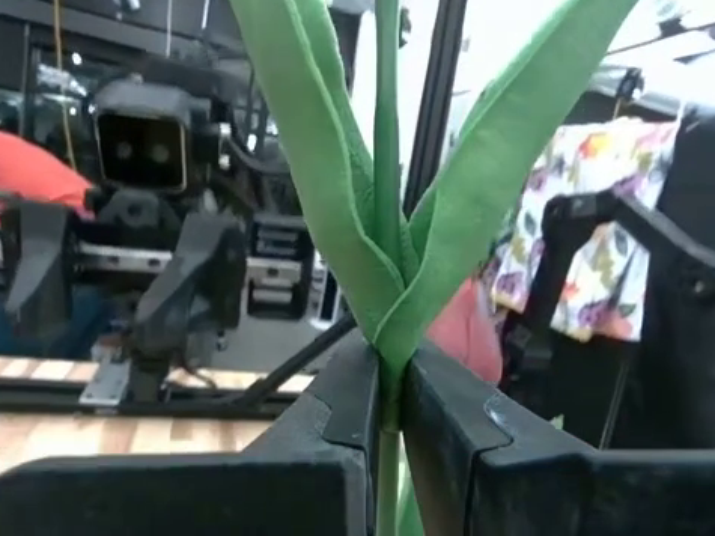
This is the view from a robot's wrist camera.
Depth-wise, the point at (175,220) or the point at (506,258): which comes first?
(A) the point at (175,220) (B) the point at (506,258)

(A)

Please compute the straight-line distance between the point at (506,258) and the point at (574,220).
(A) 243.7 centimetres (B) 128.2 centimetres

(A)

Figure out whether the point at (518,426) or the point at (574,220) is nearer the camera.
(A) the point at (518,426) (B) the point at (574,220)

(A)

Which of these is closer to the viewer: the point at (203,437) or the point at (193,204)?
(A) the point at (203,437) (B) the point at (193,204)

(B)

The point at (42,437) closer than 100 centimetres to the lens?
(A) Yes (B) No

(A)

Taking depth into account, what's the distance between the point at (175,220) and the point at (518,426)?
(A) 21.9 centimetres (B) 10.8 centimetres

(A)

Based on this photo, what's the distance between the point at (203,437) and the point at (42,437)?
(A) 7.6 centimetres (B) 31.4 centimetres (C) 12.2 centimetres (D) 19.5 centimetres

(D)

